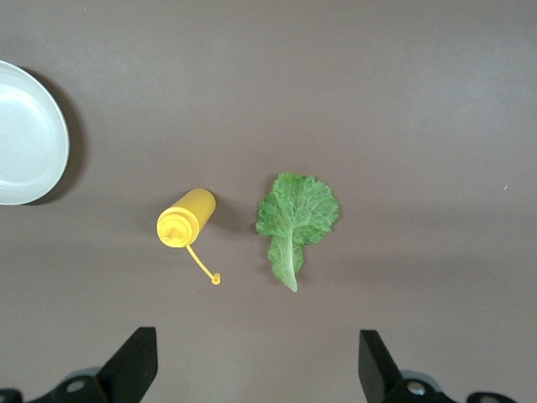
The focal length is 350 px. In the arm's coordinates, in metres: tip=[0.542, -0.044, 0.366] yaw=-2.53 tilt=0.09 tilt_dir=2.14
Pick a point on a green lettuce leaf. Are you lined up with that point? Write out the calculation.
Green lettuce leaf: pixel (297, 212)
Going straight down, the gripper lands at: (275, 201)
Gap right in the picture ≈ 0.033 m
Gap up in the picture ≈ -0.015 m
Picture right, in the arm's axes = (cos(yaw), sin(yaw)) = (cos(-2.53), sin(-2.53)) = (-0.819, -0.574)
Picture up, in the arm's axes = (-sin(yaw), cos(yaw)) = (0.574, -0.819)
Move = gap right × picture right + gap up × picture up = 0.033 × (-0.819, -0.574) + (-0.015) × (0.574, -0.819) = (-0.036, -0.007) m
Goal = tip + move = (0.542, -0.044) + (-0.036, -0.007) = (0.506, -0.051) m
Length of the move = √((-0.036)² + (-0.007)²) = 0.037 m
Lined up (within 0.02 m)? 0.037 ≥ 0.02, so no
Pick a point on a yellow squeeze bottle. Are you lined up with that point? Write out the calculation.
Yellow squeeze bottle: pixel (180, 222)
Going straight down, the gripper lands at: (275, 201)
Gap right in the picture ≈ -0.100 m
Gap up in the picture ≈ 0.003 m
Picture right, in the arm's axes = (cos(yaw), sin(yaw)) = (cos(-2.53), sin(-2.53)) = (-0.819, -0.574)
Picture up, in the arm's axes = (-sin(yaw), cos(yaw)) = (0.574, -0.819)
Move = gap right × picture right + gap up × picture up = -0.100 × (-0.819, -0.574) + 0.003 × (0.574, -0.819) = (0.084, 0.055) m
Goal = tip + move = (0.542, -0.044) + (0.084, 0.055) = (0.626, 0.011) m
Length of the move = √(0.084² + 0.055²) = 0.100 m
Lined up (within 0.02 m)? 0.100 ≥ 0.02, so no
